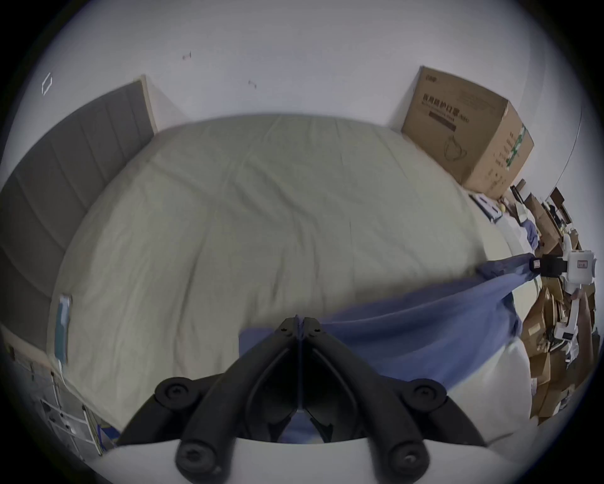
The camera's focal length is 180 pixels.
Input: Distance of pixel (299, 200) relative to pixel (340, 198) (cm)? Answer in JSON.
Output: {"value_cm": 9.1}
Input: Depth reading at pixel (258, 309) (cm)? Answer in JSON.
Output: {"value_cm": 22.1}
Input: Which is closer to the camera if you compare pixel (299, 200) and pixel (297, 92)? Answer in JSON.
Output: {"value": "pixel (299, 200)"}
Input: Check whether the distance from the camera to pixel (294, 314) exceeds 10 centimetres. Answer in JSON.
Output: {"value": true}
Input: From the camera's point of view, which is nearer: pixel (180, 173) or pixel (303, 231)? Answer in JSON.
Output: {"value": "pixel (303, 231)"}
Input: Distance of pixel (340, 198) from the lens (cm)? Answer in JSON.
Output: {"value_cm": 37.1}
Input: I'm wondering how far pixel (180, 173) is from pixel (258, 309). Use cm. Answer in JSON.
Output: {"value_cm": 41.8}
